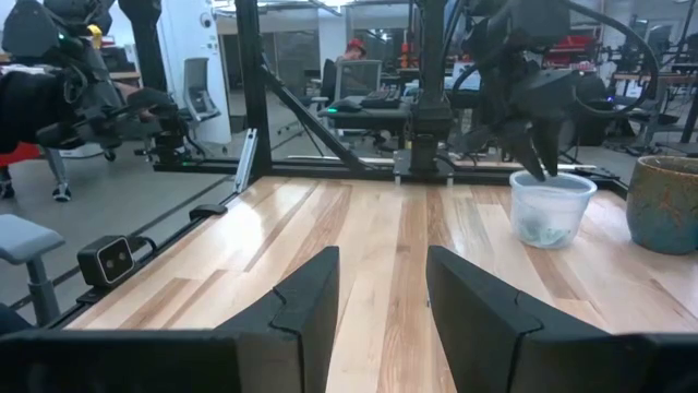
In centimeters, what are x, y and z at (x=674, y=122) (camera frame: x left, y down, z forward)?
(-330.5, -76.3, 356.5)

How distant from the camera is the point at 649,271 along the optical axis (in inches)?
17.16

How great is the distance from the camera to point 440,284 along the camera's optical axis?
9.3 centimetres

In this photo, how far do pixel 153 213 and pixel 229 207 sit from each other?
8.030 ft

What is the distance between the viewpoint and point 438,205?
63.7cm

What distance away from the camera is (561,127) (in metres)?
0.431

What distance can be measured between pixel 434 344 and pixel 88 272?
0.384m

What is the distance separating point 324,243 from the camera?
511 millimetres

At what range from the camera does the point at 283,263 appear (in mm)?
465

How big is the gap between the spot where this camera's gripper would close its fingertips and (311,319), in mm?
47

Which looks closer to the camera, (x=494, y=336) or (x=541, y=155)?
(x=494, y=336)

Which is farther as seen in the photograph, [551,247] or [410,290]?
[551,247]

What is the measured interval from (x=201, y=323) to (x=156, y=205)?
9.443ft

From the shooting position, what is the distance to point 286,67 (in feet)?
13.073

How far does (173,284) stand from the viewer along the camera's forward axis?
0.424m

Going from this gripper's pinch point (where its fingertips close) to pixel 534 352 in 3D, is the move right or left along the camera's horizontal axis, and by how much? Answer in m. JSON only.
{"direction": "right", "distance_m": 0.018}

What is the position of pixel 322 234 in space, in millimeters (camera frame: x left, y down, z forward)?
(41, 55, 542)

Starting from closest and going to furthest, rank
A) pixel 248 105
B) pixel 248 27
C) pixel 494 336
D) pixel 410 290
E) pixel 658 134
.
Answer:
pixel 494 336
pixel 410 290
pixel 248 27
pixel 248 105
pixel 658 134

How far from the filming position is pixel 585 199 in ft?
1.464

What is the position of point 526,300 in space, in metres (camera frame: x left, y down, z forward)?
(-0.035, 0.021, 0.071)

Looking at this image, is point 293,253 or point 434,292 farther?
point 293,253

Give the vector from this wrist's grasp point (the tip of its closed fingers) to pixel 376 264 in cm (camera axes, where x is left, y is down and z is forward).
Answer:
(-2.5, 6.8, 35.0)

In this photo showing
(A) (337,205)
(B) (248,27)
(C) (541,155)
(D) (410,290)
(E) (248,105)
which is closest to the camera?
(D) (410,290)

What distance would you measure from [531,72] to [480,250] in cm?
23.6

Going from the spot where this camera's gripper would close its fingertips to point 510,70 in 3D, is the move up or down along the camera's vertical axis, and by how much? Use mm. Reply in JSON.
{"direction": "up", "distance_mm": 172}

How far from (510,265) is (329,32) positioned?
395.6 centimetres

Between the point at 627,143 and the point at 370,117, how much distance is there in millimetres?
3672
